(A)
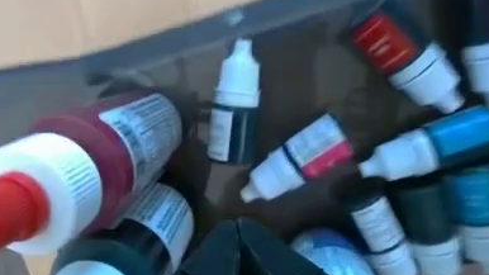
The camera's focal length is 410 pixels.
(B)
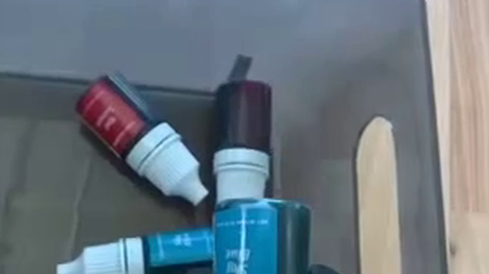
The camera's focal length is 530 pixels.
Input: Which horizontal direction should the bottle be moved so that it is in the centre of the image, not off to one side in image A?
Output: right
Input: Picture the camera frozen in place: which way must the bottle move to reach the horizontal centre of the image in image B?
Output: right
